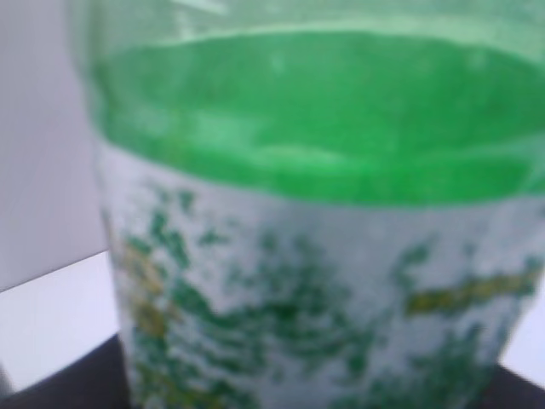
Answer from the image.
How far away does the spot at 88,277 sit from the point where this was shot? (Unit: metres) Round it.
0.29 m

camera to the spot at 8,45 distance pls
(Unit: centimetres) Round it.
23 cm

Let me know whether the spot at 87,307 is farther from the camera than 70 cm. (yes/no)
no

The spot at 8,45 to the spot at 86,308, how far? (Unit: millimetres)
161 mm

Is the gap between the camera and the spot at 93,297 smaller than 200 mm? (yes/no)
no

